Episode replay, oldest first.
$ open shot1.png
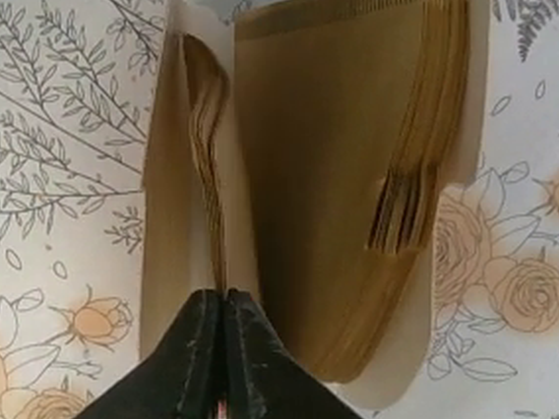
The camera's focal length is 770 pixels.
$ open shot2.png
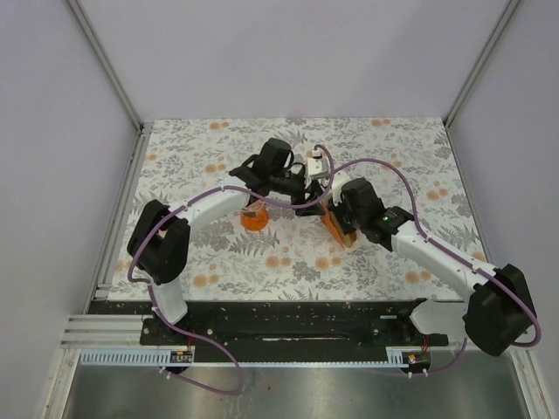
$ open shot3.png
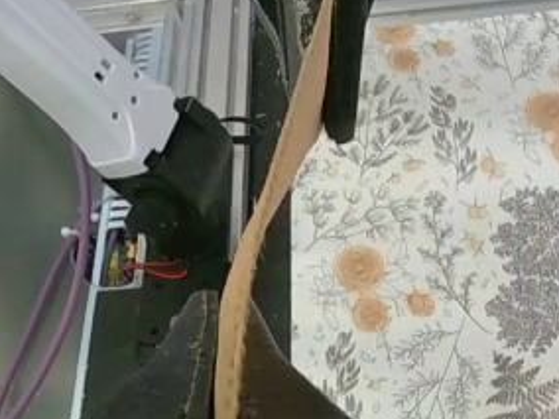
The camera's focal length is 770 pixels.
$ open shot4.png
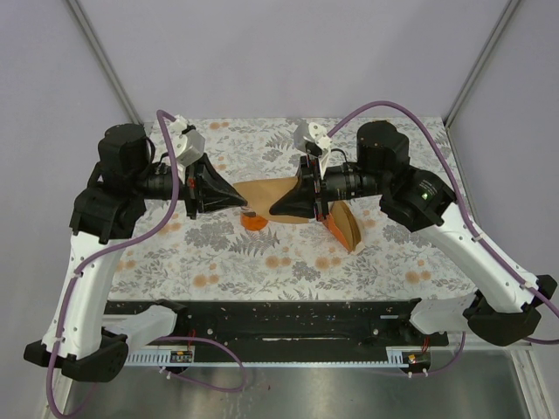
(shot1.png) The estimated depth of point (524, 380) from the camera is 28.4 cm.
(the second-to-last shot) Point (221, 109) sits 72.7 cm from the camera.
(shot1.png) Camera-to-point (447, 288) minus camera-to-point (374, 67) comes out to 11.7 cm.
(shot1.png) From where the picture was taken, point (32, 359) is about 25.2 cm away.
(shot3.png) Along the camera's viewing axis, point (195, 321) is 12.3 cm out.
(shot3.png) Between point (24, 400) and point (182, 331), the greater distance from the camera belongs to point (24, 400).
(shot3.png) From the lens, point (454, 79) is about 71.1 cm away.
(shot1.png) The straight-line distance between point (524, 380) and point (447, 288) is 4.6 cm.
